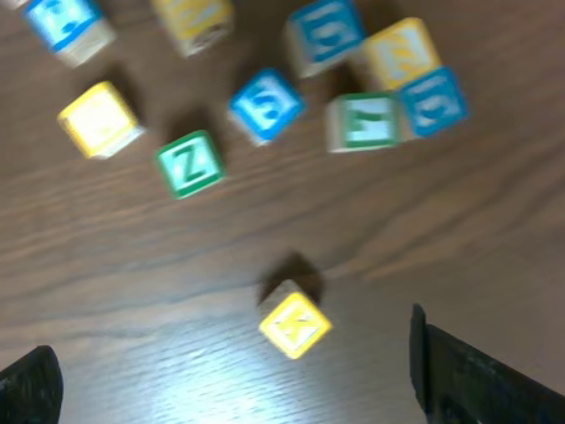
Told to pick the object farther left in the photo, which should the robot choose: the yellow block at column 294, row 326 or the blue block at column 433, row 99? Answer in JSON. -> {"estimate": "the yellow block"}
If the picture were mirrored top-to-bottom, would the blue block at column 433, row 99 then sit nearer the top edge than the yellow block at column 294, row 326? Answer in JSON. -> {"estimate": "no"}
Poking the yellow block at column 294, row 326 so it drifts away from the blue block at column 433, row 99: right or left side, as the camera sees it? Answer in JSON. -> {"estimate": "right"}
